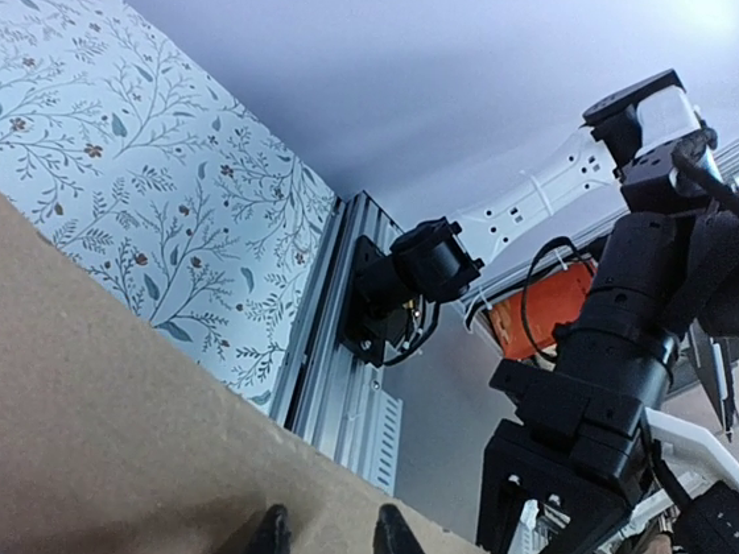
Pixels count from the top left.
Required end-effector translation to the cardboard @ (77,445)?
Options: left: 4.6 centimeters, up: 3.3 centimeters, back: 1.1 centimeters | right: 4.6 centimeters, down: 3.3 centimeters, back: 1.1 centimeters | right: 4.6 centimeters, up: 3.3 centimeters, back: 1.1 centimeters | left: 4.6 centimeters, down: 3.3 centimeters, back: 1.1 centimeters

left: 4.6 centimeters, up: 3.3 centimeters, back: 1.1 centimeters

